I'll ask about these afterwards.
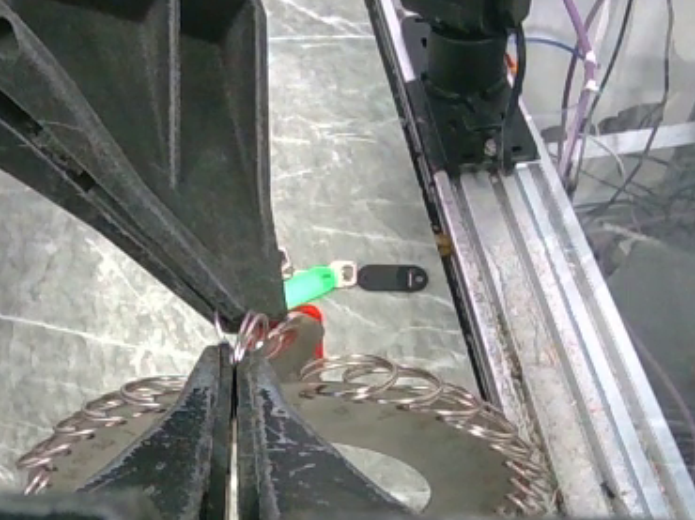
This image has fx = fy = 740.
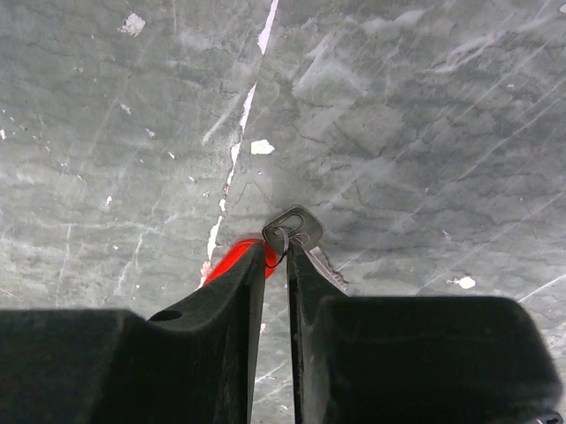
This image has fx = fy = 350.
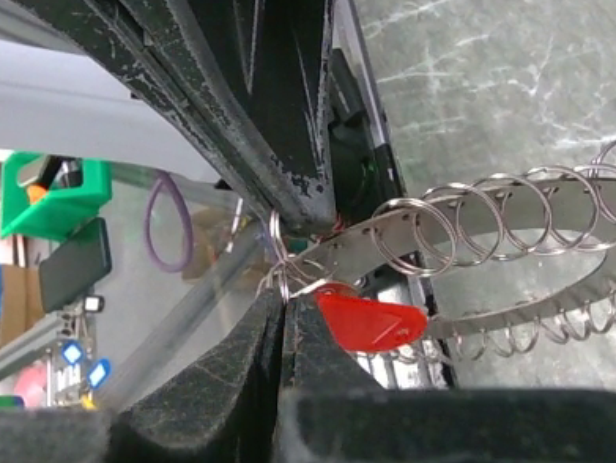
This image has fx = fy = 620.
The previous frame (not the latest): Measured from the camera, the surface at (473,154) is 12.9 centimetres away.
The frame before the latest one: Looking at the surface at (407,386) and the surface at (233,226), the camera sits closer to the surface at (407,386).
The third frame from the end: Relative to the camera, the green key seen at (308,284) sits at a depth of 51.9 centimetres.
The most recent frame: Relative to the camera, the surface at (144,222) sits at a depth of 74.7 centimetres.
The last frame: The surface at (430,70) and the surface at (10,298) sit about 228.6 centimetres from each other.
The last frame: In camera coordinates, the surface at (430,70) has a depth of 50.5 centimetres.
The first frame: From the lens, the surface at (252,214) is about 16.2 centimetres away.
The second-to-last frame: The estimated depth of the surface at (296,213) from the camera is 14.8 centimetres.
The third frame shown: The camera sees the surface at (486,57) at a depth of 47.1 centimetres.
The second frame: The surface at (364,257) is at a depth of 15.7 centimetres.
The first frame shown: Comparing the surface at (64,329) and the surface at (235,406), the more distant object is the surface at (64,329).
